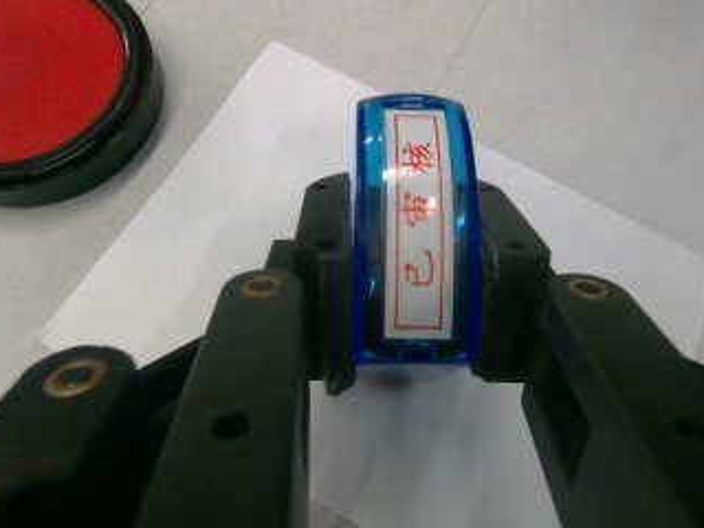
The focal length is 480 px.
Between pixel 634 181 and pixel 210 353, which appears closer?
pixel 210 353

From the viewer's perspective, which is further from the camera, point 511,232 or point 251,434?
point 511,232

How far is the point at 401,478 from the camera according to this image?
0.11m

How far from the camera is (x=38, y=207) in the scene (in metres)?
0.13

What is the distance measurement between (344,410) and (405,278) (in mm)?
46

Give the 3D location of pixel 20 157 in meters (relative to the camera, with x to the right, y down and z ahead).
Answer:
(-0.082, -0.026, 0.120)

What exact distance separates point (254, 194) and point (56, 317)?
0.190ft

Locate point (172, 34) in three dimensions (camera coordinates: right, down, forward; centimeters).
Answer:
(-5.4, -7.0, 14.6)

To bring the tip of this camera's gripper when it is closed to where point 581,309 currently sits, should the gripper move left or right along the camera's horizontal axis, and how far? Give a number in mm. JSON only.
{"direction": "right", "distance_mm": 25}

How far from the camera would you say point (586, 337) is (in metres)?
0.06

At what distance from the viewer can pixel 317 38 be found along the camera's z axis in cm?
14.8

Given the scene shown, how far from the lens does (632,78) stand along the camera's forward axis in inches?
5.84

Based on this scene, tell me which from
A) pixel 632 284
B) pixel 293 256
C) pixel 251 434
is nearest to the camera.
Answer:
pixel 251 434

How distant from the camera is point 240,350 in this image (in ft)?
0.20

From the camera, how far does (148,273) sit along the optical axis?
12.4cm

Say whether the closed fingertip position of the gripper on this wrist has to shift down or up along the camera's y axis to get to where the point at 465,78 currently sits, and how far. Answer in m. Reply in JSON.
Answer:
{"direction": "up", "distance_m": 0.053}

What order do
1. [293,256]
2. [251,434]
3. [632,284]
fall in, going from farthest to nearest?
1. [632,284]
2. [293,256]
3. [251,434]

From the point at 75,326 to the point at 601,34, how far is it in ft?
0.58

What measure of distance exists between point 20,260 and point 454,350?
111 mm

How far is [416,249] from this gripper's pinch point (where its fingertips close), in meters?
0.02

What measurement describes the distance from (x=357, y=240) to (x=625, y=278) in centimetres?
8.5

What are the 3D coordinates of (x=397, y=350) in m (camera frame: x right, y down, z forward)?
(0.009, 0.016, 0.089)

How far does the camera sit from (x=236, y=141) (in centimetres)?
13.6

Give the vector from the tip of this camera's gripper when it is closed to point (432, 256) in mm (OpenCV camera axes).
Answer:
(6, 3, -22)

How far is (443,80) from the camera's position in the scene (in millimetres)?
145

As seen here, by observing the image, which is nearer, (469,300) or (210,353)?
(210,353)
